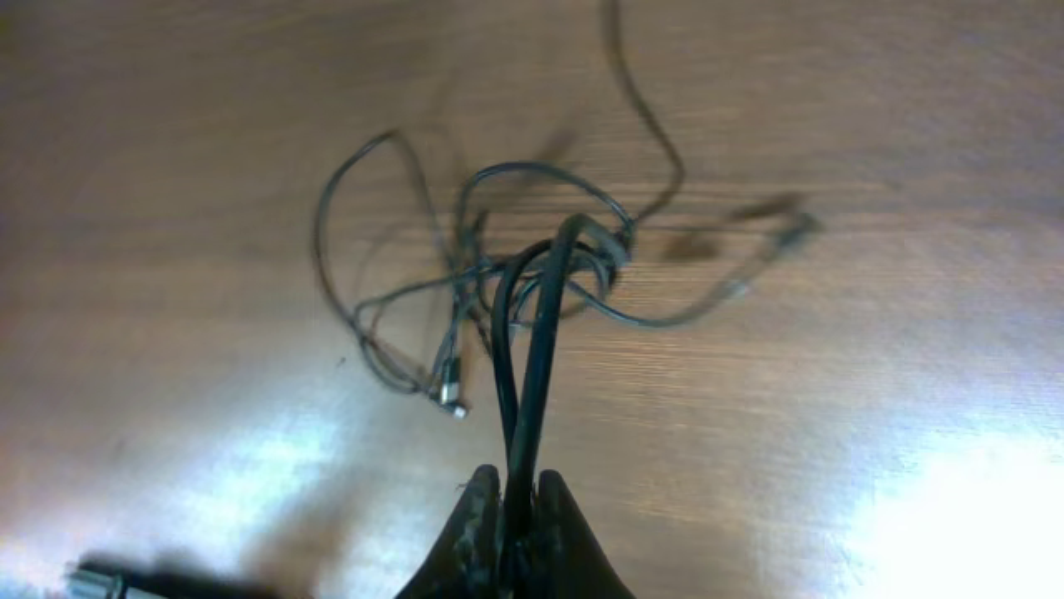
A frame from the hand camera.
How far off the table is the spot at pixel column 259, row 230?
0.0 cm.
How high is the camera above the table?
33.3 cm.
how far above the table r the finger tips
25.0 cm.
